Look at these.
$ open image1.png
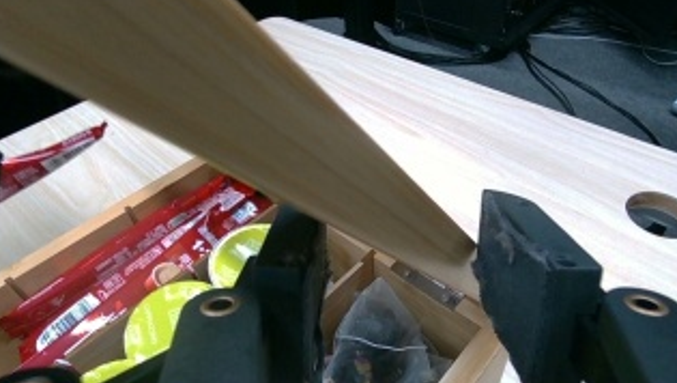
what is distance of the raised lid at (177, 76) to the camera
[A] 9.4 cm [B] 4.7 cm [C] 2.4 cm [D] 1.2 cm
B
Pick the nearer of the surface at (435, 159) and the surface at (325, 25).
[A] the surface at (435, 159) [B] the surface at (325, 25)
A
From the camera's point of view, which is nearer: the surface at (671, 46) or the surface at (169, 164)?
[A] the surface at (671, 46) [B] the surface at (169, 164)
B
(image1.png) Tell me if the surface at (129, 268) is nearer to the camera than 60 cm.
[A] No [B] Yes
B
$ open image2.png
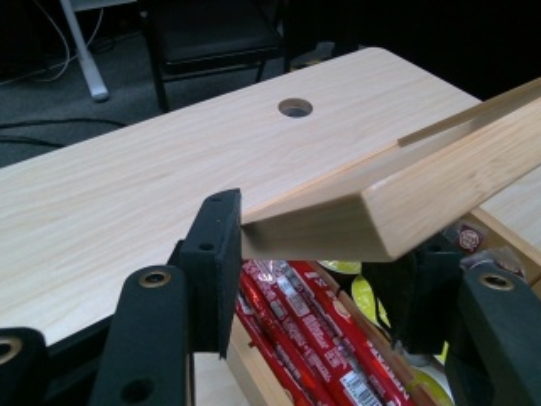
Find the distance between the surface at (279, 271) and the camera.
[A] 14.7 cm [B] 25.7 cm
B
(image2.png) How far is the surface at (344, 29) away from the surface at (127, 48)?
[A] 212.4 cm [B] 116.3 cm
B
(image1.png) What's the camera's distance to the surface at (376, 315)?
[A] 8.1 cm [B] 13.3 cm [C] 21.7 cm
C
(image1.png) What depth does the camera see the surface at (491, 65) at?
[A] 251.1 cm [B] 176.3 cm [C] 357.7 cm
B
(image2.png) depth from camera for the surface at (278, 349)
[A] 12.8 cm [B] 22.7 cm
B
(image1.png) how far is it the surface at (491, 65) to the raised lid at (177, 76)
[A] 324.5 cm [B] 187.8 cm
B
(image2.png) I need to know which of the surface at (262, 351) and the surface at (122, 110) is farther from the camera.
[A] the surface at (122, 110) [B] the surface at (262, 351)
A
